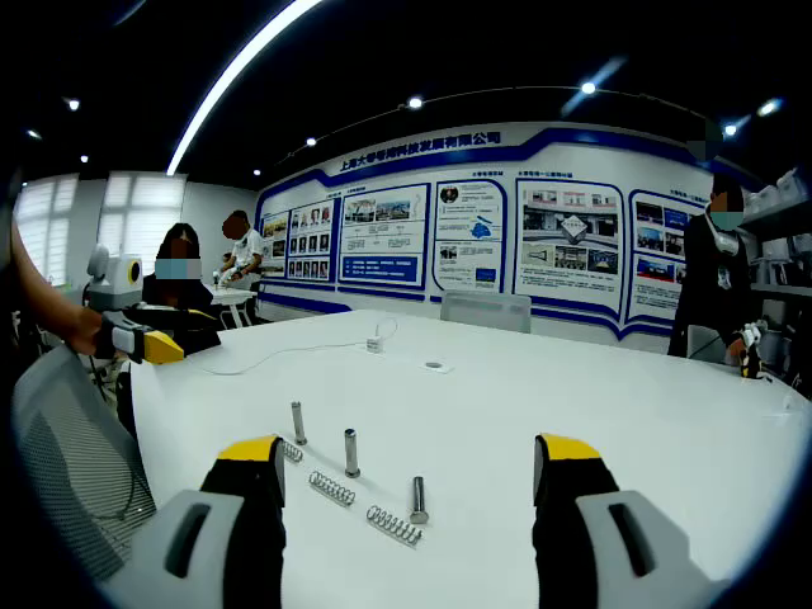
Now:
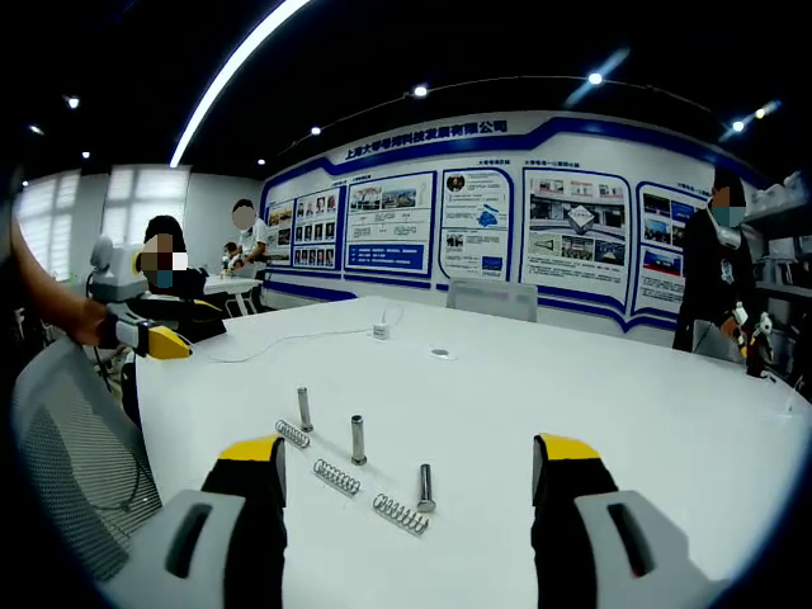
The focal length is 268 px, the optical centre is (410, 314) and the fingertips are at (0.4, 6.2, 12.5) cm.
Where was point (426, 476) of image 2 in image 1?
[419, 488]
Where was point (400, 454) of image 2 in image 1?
[393, 467]
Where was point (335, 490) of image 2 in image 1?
[331, 500]
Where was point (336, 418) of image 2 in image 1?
[330, 432]
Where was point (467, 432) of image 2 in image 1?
[460, 444]
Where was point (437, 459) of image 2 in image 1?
[429, 471]
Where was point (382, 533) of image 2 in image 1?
[376, 543]
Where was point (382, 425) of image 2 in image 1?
[376, 439]
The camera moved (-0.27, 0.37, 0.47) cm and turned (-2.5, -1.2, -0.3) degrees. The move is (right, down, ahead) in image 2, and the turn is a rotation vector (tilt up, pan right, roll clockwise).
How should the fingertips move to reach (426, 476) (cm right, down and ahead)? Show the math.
Same point in image 1: (419, 488)
Lens distortion: too large to triangulate
Depth by eye ≈ 22.3 cm
Right of the camera ≈ 1.5 cm
Down from the camera ≈ 15.5 cm
From the fingertips = (right, down, depth) - fingertips = (1.5, 15.5, 22.3) - (0.4, 6.2, 12.5) = (1.1, 9.3, 9.8) cm
Is that point where the fingertips would close? no
